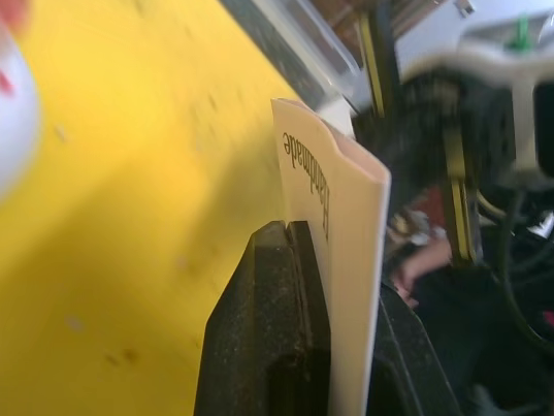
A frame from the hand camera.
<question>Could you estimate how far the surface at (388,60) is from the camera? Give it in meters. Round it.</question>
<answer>0.17 m.</answer>
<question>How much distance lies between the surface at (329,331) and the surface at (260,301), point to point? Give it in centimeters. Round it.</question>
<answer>1 cm.</answer>
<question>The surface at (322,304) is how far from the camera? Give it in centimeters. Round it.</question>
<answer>6 cm.</answer>
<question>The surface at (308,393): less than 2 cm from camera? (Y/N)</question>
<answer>N.</answer>
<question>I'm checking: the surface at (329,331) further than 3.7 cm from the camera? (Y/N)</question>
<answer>Y.</answer>
